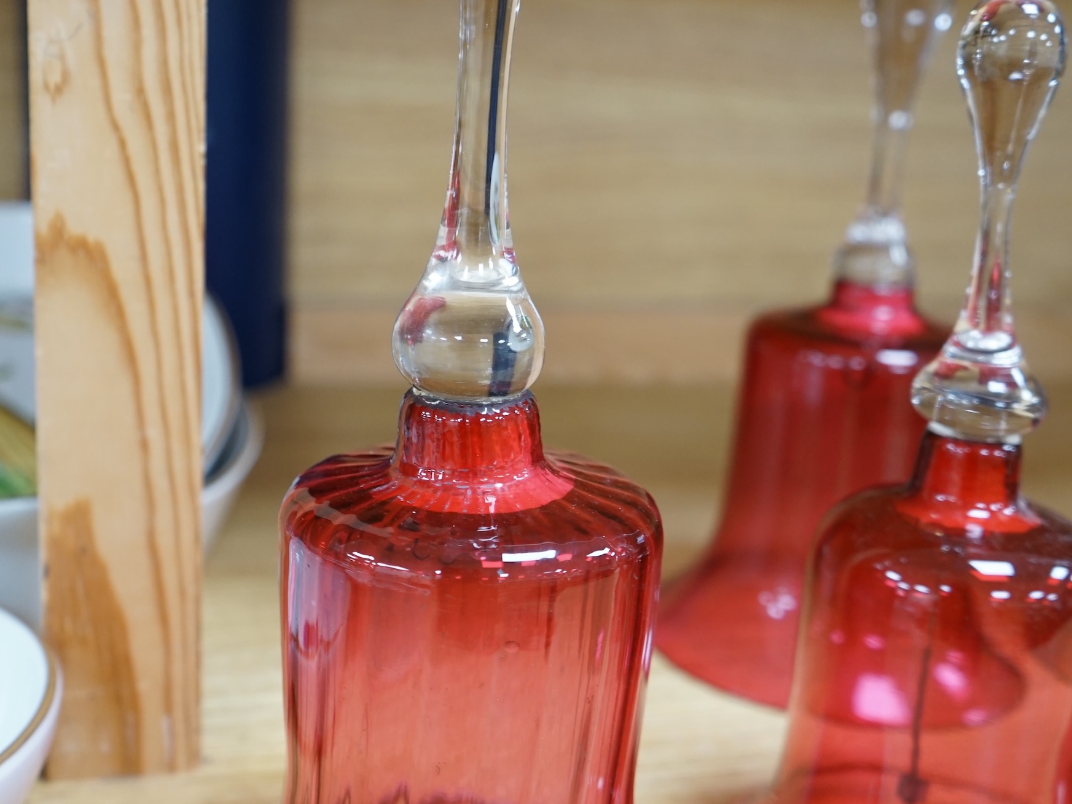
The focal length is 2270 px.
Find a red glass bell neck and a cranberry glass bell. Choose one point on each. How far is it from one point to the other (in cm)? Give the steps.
Red glass bell neck: at (473, 457), depth ≈ 47.5 cm
Cranberry glass bell: at (462, 599), depth ≈ 45.8 cm
Difference in the image plane ≈ 2.8 cm
Depth difference = 47.5 − 45.8 = 1.7 cm
Total distance = √(difference in the image plane² + depth difference²) = √(2.8² + 1.7²) = 3.3 cm
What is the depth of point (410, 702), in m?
0.469
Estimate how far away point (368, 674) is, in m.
0.469
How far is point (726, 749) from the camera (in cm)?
63.0
